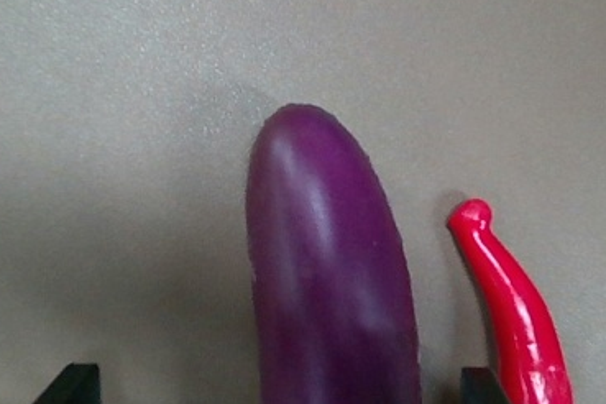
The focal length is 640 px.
Question: If the eggplant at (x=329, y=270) started tipping sideways toward the chili pepper at (x=534, y=376), which side of the eggplant, left or right as the camera sees it, would need a brace? Return JSON.
Answer: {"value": "right"}

Question: If I'm facing the camera, should I look to my left or right of the eggplant to find the chili pepper at (x=534, y=376)? Return JSON.
Answer: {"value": "left"}

Question: If the photo were read like a map with north at the top, which of the eggplant or the chili pepper at (x=534, y=376) would be further south? Return JSON.
Answer: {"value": "the chili pepper"}

